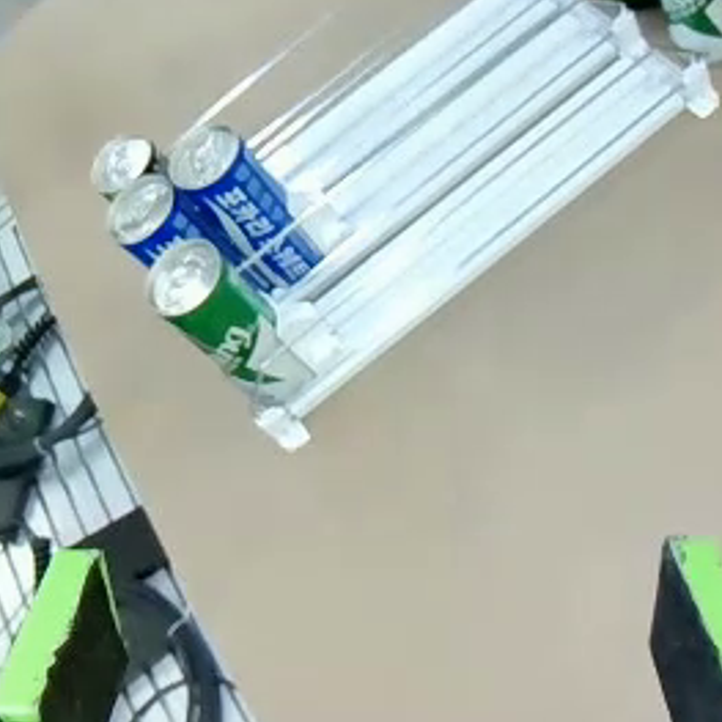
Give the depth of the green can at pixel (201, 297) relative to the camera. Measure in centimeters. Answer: Approximately 55.9 cm.
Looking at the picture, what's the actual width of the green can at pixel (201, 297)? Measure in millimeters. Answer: Approximately 46 mm.
